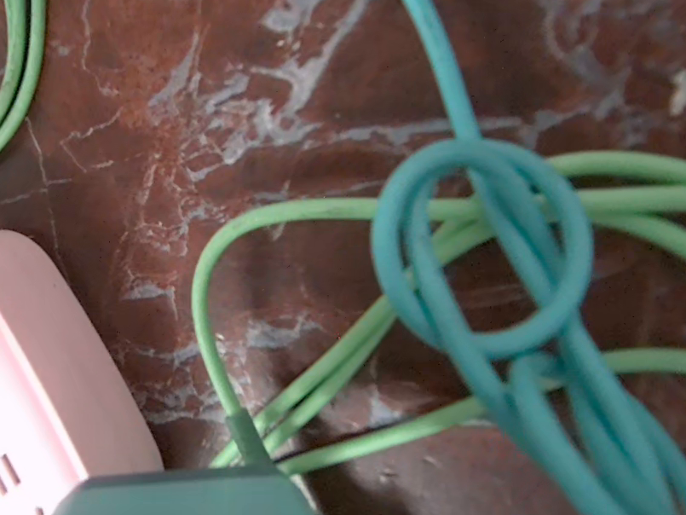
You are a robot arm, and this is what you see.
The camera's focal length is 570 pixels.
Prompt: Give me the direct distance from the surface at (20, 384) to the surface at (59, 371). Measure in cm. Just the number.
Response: 0.9

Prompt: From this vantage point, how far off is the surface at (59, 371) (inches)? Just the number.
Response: 5.0

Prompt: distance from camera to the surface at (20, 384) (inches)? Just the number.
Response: 4.8

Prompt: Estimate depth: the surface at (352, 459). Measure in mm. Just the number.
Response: 135

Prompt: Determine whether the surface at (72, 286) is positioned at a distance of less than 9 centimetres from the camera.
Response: no

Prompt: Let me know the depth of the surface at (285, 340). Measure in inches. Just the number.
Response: 5.3

